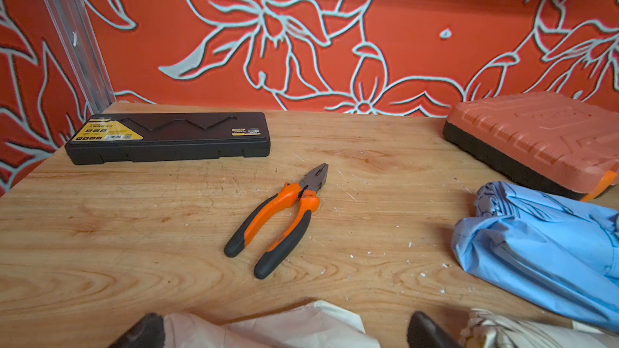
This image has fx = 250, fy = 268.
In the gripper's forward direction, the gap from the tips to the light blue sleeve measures seventy-nine millimetres.
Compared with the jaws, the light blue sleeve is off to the right.
